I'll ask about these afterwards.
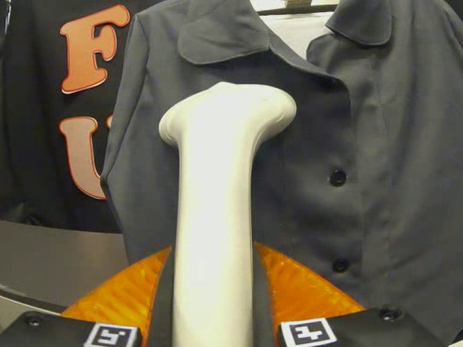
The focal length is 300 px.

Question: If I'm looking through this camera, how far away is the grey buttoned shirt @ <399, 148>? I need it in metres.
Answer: The camera is 0.250 metres from the grey buttoned shirt @ <399, 148>.

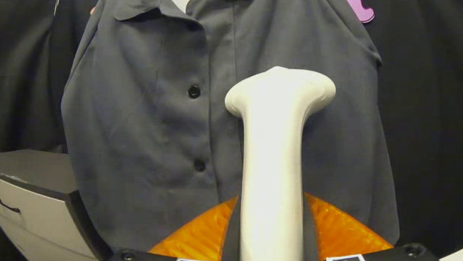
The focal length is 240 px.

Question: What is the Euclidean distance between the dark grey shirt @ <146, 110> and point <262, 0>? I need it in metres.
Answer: It's about 0.224 metres.

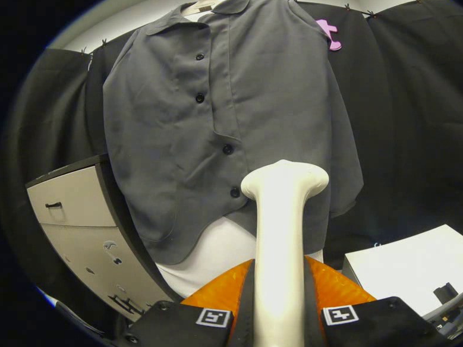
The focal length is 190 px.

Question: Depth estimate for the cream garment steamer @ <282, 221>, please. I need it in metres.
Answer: It's 0.133 metres away.

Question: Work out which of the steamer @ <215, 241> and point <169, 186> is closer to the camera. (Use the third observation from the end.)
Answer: The steamer @ <215, 241>, I think.

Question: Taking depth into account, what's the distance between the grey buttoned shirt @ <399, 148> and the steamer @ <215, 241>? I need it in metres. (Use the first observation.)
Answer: My estimate is 0.212 metres.

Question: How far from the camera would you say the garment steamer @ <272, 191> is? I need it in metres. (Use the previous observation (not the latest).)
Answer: Approximately 0.121 metres.

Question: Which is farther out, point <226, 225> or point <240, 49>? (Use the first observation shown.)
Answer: Point <240, 49>, by depth.

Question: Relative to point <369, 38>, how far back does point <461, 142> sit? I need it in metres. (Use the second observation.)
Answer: Around 0.427 metres deeper.

